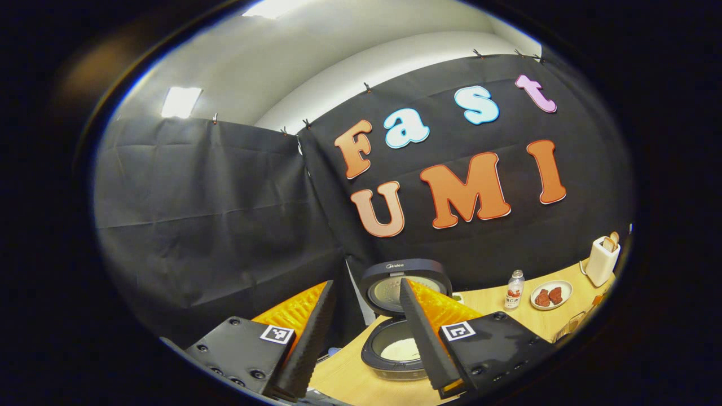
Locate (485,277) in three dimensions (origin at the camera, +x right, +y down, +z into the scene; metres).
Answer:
(0.604, 0.412, 0.667)

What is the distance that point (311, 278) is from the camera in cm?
89.9

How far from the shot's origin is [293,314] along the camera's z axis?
0.292 feet

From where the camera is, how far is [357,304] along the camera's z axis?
46.46 inches

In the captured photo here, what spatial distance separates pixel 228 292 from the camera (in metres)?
0.485

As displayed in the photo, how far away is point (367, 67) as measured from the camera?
3.456ft

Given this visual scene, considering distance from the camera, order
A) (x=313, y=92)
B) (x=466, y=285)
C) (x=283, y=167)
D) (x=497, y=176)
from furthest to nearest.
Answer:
(x=313, y=92), (x=283, y=167), (x=466, y=285), (x=497, y=176)

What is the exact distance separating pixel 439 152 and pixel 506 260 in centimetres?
67.1

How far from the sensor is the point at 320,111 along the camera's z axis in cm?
133.0

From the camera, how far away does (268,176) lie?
947 millimetres

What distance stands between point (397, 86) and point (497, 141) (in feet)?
2.106

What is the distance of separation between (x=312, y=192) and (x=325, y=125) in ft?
1.850

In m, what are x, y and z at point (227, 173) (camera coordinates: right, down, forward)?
(-0.664, -0.170, 0.689)

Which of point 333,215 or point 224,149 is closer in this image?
point 224,149

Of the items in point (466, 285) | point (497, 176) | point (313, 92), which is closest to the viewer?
point (497, 176)

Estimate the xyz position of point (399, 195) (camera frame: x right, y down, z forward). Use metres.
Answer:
(0.180, -0.045, 0.879)

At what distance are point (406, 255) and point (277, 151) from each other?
3.602 feet

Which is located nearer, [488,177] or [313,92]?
[488,177]

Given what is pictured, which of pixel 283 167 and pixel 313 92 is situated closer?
pixel 283 167

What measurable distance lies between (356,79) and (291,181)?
1.045 meters

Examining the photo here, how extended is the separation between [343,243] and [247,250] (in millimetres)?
673

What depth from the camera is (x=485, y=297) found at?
0.563m

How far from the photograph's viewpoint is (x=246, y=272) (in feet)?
1.993
